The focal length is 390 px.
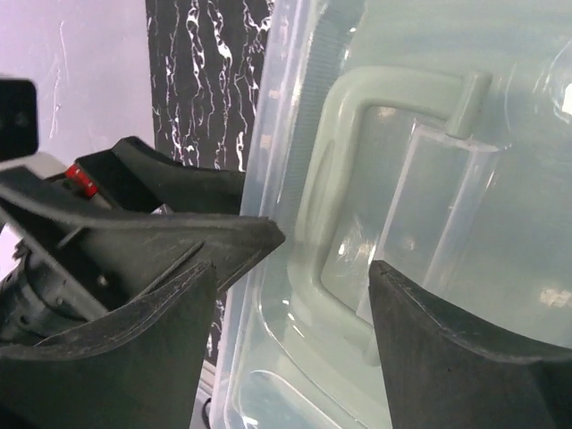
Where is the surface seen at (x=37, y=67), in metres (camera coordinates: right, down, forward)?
(-0.336, -0.199, 0.530)

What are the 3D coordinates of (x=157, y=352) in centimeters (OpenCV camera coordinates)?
(-2.9, 3.1, 8.7)

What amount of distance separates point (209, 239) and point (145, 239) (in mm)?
29

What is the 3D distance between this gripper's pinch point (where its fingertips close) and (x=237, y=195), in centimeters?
11.1

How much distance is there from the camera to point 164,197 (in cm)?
26.2

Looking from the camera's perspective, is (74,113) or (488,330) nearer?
(488,330)

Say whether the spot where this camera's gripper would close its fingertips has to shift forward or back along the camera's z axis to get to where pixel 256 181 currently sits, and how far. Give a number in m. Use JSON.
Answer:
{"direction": "forward", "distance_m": 0.076}

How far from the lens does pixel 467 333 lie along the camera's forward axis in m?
0.08

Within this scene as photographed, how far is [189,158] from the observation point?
1.908ft

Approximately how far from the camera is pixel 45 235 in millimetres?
170

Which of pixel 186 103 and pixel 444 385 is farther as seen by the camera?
pixel 186 103

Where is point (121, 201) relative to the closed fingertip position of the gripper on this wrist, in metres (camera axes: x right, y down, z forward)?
(-0.092, -0.027, 0.079)

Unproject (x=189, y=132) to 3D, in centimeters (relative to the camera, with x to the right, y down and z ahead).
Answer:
(-14.2, -12.0, 57.3)

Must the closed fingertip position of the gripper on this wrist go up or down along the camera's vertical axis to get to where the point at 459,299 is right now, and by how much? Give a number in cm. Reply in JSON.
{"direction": "down", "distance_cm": 2.7}

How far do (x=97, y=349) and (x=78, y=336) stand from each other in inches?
0.52

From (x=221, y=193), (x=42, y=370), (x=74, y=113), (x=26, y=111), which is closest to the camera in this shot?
(x=42, y=370)

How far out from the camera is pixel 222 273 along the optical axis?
0.591 feet

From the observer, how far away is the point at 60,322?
0.666 feet

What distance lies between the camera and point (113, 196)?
0.735 ft

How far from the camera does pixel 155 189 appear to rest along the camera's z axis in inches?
10.27

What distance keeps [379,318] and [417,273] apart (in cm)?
10.1

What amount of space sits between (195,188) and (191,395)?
0.531 feet

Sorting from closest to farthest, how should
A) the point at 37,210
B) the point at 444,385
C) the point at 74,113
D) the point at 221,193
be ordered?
1. the point at 444,385
2. the point at 37,210
3. the point at 221,193
4. the point at 74,113

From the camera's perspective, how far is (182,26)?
1.803ft

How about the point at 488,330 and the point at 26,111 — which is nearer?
the point at 488,330

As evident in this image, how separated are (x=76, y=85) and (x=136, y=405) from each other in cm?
60.9

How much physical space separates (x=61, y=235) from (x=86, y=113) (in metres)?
0.49
